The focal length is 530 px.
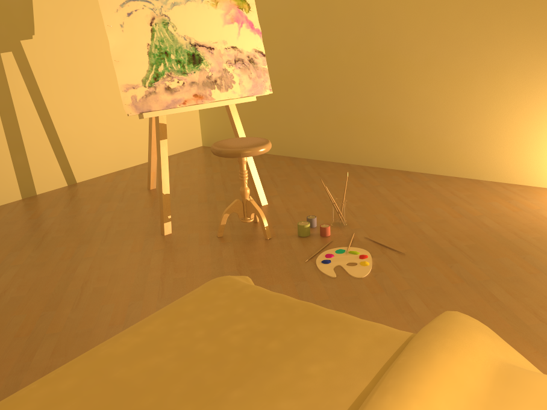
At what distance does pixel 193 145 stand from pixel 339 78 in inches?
72.0

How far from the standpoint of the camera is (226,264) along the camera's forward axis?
2.83m

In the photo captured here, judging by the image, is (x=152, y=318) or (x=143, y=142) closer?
(x=152, y=318)

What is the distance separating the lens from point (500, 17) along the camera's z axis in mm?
3573

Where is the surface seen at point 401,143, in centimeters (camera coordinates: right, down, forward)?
(103, -49, 428)

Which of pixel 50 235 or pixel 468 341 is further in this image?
pixel 50 235

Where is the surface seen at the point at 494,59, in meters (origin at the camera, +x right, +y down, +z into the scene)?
(1.52, -1.00, 3.67)

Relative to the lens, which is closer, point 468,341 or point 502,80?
point 468,341

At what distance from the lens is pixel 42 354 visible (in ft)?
6.98

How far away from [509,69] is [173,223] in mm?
2492

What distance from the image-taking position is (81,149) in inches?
179

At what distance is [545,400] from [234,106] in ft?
9.08

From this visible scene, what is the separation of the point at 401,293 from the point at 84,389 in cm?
157

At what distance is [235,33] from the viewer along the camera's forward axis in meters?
3.46

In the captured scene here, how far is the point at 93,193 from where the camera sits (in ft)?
13.8

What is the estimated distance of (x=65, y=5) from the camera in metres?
4.24

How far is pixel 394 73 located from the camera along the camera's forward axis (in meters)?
4.14

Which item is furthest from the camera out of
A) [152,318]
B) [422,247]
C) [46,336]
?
[422,247]

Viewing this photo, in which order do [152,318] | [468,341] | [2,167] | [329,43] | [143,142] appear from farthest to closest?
[143,142] → [329,43] → [2,167] → [152,318] → [468,341]

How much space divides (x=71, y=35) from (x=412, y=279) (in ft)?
11.0

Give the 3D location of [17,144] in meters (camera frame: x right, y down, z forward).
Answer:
(-1.94, -0.46, 4.09)

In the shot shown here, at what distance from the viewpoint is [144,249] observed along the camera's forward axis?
3083 mm

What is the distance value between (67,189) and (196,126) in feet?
5.34
